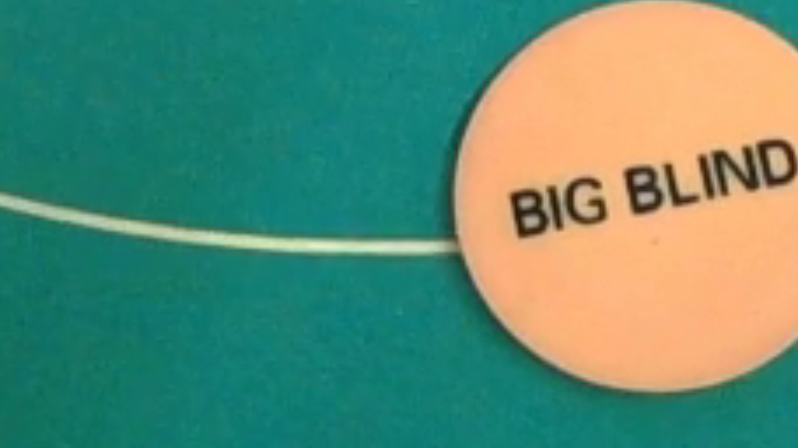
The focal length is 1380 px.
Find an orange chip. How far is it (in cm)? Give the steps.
Position in the image: (659, 180)
Edge pixels: (659, 1), (659, 390)
Size in pixels = 390 − 1 = 389 px
True size ≈ 4.8 cm
Distance from the camera = focal length × true size / size in pixels = 1380 × 4.8 / 389 = 17.0 cm
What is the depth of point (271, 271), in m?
0.170
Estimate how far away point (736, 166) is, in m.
0.165
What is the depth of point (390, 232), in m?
0.170
